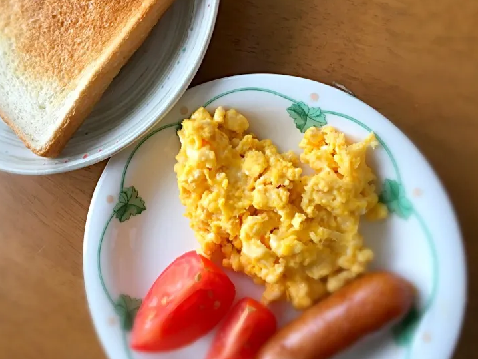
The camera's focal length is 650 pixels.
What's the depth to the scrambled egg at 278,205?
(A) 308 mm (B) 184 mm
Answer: A
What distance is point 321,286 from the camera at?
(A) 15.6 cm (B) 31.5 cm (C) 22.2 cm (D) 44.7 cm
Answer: B
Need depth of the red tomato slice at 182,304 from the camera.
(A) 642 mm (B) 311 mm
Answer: B
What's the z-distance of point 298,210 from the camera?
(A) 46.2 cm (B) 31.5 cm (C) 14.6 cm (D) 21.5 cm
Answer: B
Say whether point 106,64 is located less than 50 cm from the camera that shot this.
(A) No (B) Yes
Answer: B
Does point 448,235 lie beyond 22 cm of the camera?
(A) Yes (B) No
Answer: A
